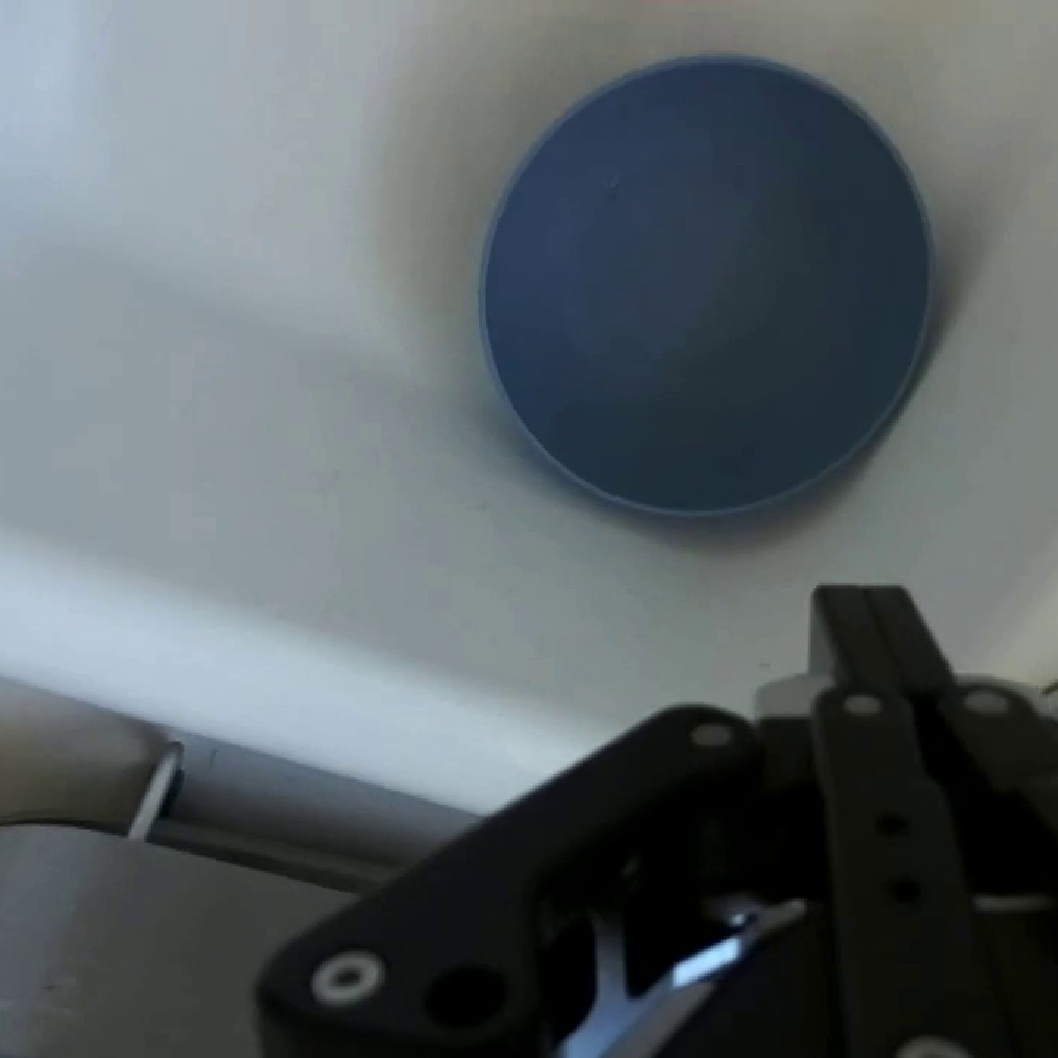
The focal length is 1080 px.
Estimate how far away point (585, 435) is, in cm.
43.2
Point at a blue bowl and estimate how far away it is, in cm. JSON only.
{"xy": [704, 276], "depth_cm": 44.8}
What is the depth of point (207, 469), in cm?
34.3
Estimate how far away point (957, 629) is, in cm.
38.5
